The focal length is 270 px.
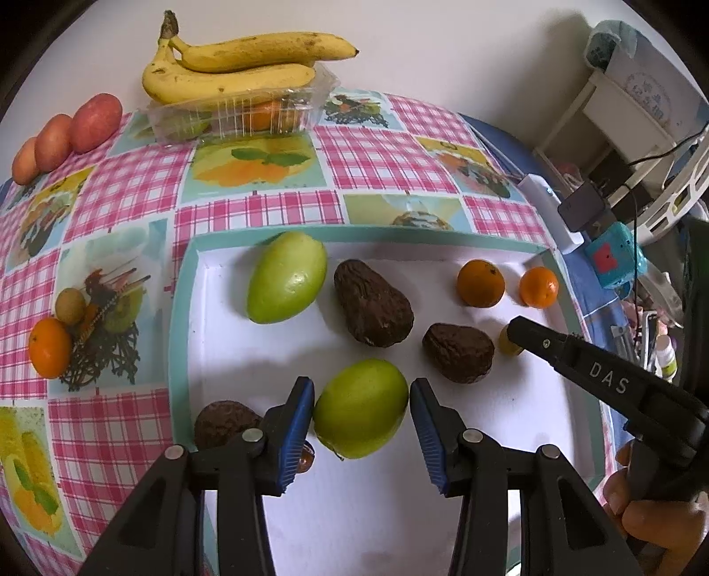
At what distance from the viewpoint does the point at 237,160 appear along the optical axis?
187 millimetres

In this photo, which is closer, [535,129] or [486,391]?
[486,391]

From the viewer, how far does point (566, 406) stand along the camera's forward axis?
18.1 centimetres

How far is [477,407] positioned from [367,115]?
33.5 cm

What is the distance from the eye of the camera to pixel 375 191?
20.3 centimetres

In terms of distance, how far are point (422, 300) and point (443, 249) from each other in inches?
1.70

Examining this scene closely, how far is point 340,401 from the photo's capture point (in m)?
0.10

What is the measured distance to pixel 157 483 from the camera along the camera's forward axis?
0.05 metres

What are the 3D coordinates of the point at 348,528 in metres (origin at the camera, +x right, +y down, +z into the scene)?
(-0.006, 0.118, 0.113)

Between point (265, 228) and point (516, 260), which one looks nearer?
point (265, 228)

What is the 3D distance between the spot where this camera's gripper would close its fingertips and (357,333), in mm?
25

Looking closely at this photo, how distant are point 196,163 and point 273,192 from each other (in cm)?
8.5

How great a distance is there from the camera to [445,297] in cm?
18.6

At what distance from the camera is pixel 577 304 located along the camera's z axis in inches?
9.63

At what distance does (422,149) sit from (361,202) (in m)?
0.14

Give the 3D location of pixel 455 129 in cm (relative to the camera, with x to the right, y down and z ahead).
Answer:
(14.4, -27.1, 31.9)

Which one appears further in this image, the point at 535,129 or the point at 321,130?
the point at 535,129

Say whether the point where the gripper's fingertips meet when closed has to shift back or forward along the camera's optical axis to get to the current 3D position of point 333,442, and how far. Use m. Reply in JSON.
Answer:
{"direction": "back", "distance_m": 0.027}

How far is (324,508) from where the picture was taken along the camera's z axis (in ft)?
0.38

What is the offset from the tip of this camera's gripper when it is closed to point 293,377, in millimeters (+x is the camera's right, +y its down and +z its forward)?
(-35, 1, 9)

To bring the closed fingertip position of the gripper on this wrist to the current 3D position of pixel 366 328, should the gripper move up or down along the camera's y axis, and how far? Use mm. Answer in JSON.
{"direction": "up", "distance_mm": 27}

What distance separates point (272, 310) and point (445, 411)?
8.9 cm

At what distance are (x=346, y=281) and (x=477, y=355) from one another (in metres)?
0.09

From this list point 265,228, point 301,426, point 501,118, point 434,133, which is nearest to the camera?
point 301,426

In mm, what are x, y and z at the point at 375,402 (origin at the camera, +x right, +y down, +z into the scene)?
(7, 37, 107)

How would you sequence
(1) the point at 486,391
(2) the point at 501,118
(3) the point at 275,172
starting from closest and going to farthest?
(1) the point at 486,391
(3) the point at 275,172
(2) the point at 501,118

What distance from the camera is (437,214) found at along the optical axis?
21.4 cm
